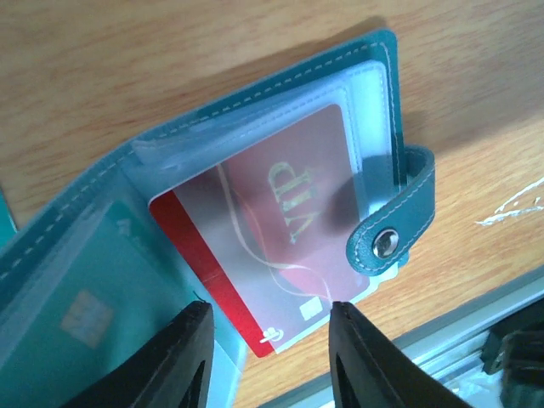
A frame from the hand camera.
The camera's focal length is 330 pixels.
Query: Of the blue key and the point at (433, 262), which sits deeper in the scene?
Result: Not in view.
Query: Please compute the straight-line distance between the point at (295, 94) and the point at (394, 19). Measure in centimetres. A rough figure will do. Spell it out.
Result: Four centimetres.
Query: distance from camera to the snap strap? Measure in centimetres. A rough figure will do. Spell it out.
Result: Ten centimetres.
